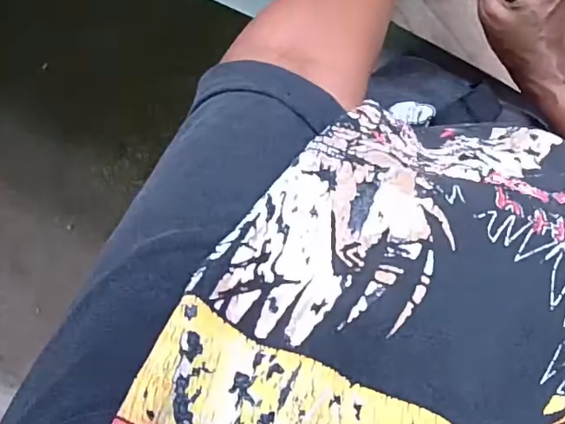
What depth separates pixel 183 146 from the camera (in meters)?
0.207

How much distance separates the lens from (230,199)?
0.179 metres

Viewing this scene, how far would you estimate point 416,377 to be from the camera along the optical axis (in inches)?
5.71

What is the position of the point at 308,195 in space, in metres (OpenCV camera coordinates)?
(0.009, -0.006, 0.184)

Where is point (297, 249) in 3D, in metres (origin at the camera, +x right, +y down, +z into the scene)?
(0.005, 0.012, 0.172)

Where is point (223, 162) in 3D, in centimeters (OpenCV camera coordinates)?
(-2.2, -1.8, 19.2)

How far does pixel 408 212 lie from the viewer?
17.3cm

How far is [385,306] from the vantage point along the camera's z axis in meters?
0.152

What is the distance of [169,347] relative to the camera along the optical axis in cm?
13.9

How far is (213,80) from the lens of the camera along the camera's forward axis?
0.233 metres

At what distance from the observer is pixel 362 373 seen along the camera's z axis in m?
0.142

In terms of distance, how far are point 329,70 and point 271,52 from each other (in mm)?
29

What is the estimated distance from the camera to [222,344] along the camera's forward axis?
0.150 m
